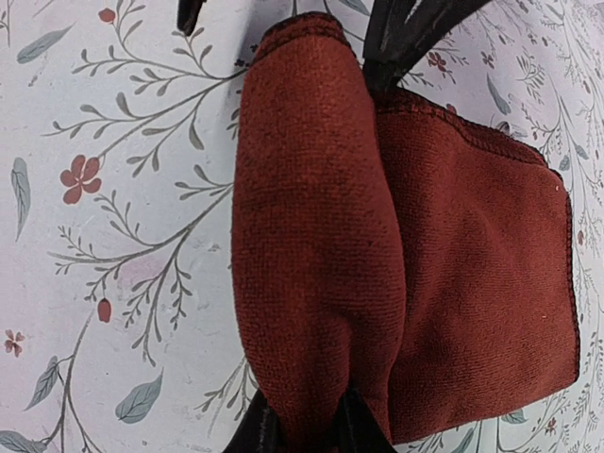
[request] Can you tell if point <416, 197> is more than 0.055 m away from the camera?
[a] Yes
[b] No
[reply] [a]
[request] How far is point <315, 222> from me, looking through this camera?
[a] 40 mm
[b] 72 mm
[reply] [b]
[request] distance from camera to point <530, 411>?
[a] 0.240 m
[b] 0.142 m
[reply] [b]
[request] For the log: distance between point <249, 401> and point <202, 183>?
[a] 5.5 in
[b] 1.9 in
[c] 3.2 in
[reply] [c]
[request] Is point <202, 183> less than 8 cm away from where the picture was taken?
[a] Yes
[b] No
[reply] [b]
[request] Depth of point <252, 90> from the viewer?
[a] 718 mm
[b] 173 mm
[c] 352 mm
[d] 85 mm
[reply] [d]
